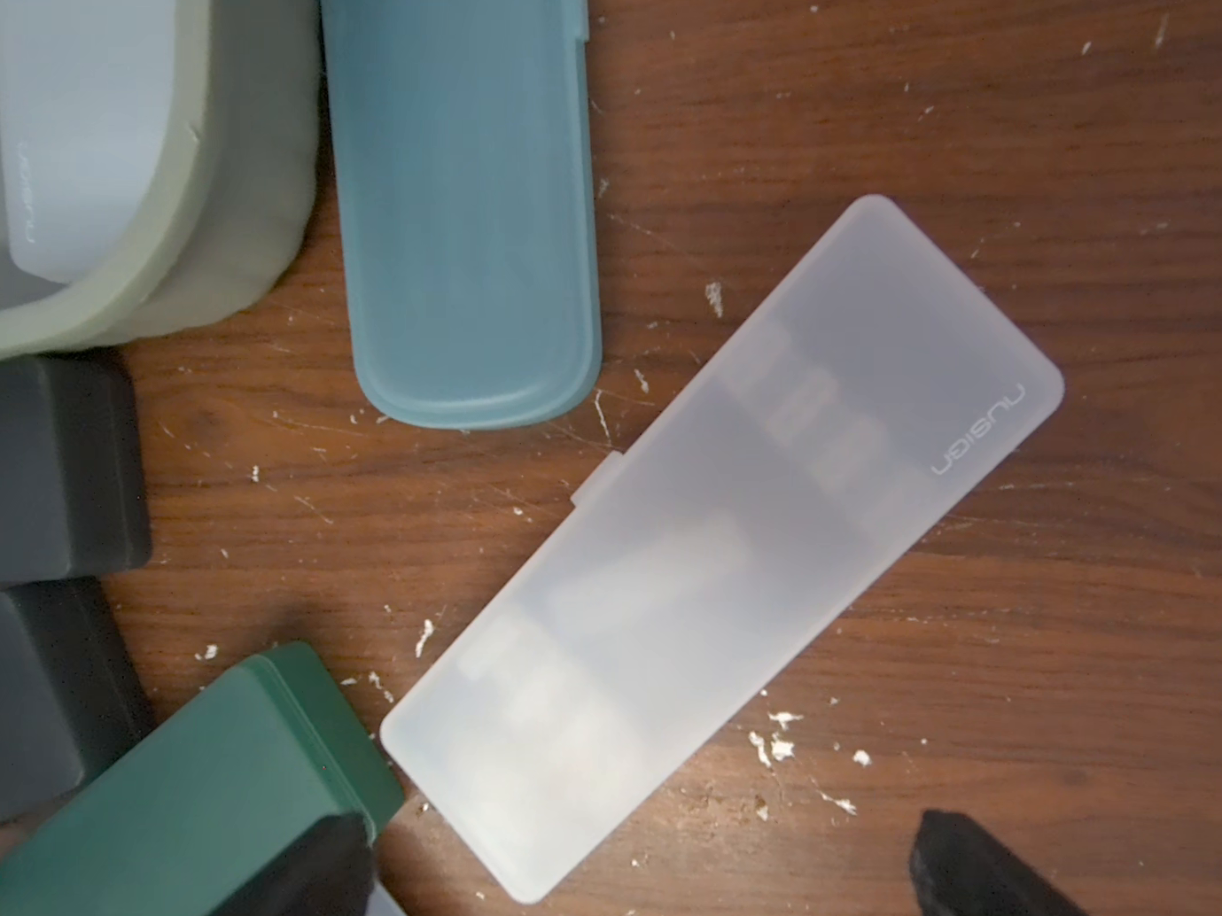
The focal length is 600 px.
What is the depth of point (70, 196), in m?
0.186
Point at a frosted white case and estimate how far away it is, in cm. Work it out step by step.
Pixel: (724, 539)
Edge pixels: (433, 806), (976, 286)
Apparent size = sqrt((976 - 433)**2 + (806 - 286)**2) = 752 px
True size ~ 19.7 cm
Distance from the camera = focal length * true size / apparent size = 600 * 19.7 / 752 = 15.7 cm
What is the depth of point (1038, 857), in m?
0.176
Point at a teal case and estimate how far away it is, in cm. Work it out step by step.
Pixel: (467, 209)
Edge pixels: (339, 206), (593, 195)
Apparent size = sqrt((593 - 339)**2 + (206 - 195)**2) = 254 px
True size ~ 7.7 cm
Distance from the camera = focal length * true size / apparent size = 600 * 7.7 / 254 = 18.2 cm
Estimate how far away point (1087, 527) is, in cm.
17.0
